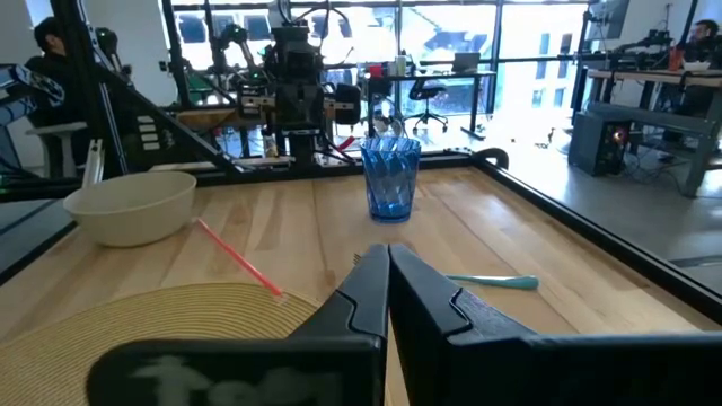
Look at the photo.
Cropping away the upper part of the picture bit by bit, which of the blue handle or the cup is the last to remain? the blue handle
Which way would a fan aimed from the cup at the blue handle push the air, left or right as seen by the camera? right
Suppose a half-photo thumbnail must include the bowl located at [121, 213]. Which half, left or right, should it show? left
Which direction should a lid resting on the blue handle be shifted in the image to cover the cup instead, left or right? left
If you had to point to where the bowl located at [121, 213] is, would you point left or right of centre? left
